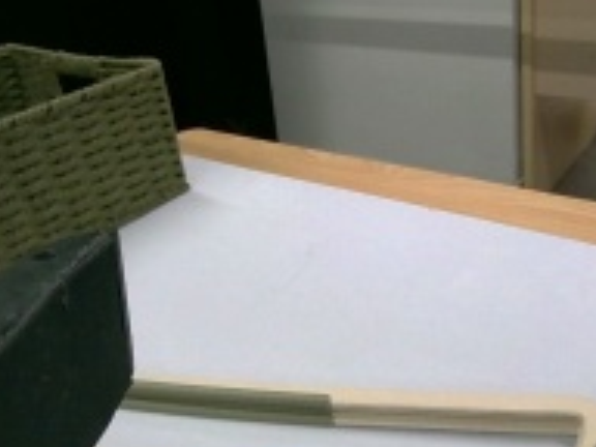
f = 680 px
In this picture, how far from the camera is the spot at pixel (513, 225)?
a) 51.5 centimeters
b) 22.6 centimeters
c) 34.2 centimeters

a)

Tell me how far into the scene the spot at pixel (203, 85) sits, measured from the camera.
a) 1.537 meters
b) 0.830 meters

a)

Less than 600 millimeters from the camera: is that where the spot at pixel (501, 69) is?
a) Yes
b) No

b)

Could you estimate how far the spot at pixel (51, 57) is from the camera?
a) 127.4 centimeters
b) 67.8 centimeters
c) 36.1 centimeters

b)

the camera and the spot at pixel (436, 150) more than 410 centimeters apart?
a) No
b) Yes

a)

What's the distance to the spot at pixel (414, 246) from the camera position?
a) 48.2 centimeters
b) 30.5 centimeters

a)

